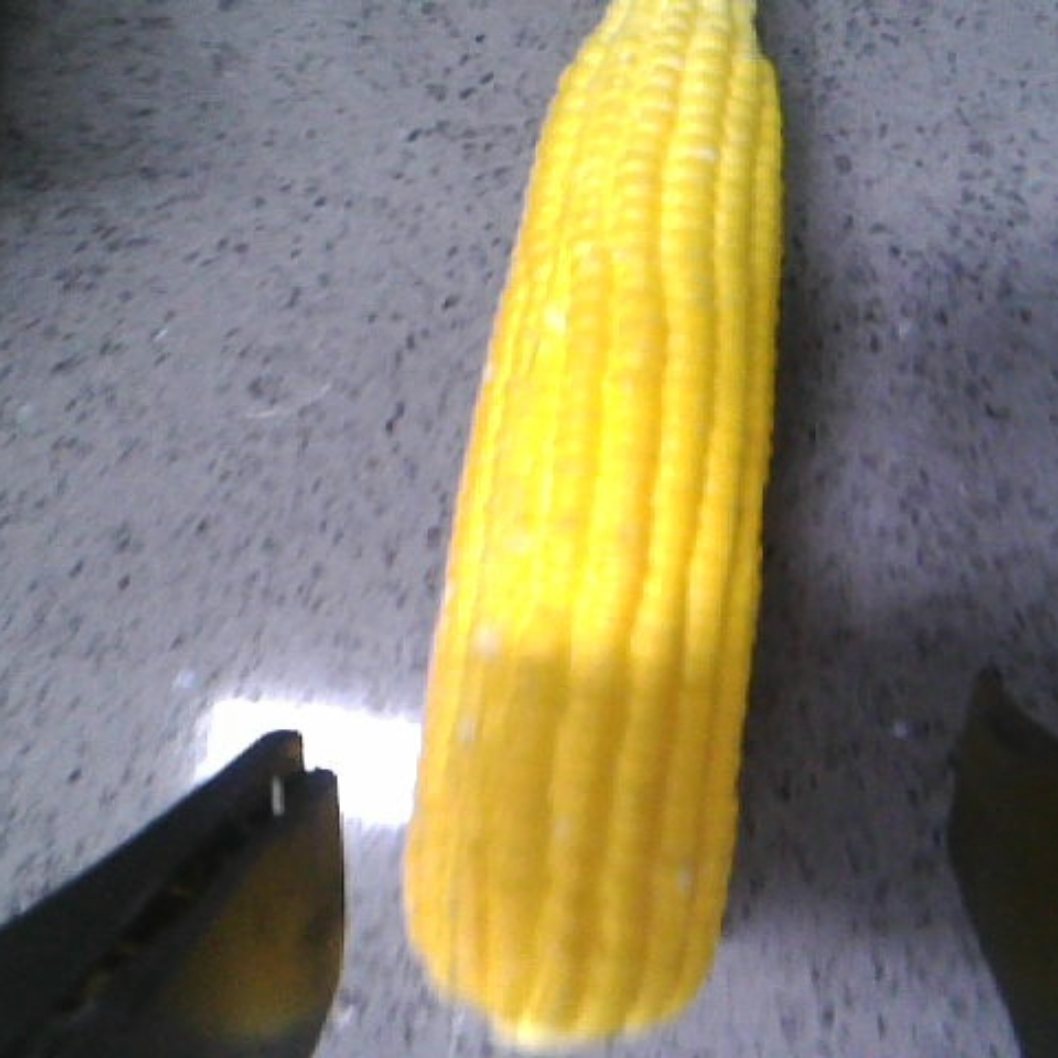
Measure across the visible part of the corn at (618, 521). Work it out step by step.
Real size ≈ 4.8 cm
Edges: (459, 500), (756, 540)
Apparent size = √((756 - 459)² + (540 - 500)²) = 300 px
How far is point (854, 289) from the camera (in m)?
0.205
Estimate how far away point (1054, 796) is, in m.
0.093
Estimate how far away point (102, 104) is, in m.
0.231
